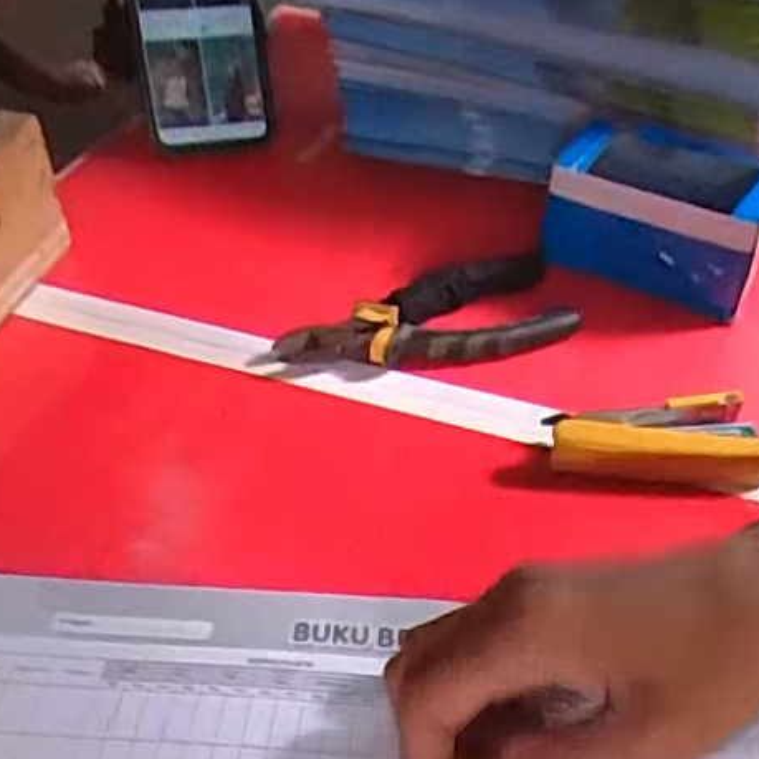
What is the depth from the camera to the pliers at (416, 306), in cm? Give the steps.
Edge pixels: (269, 361), (575, 310)
Actual size across the line of sight ≈ 15.9 cm
Size in pixels = √((575 − 269)² + (361 − 310)²) = 310 px
Focal length ≈ 950 px
Distance = focal length × actual size / size in pixels = 950 × 15.9 / 310 = 48.7 cm
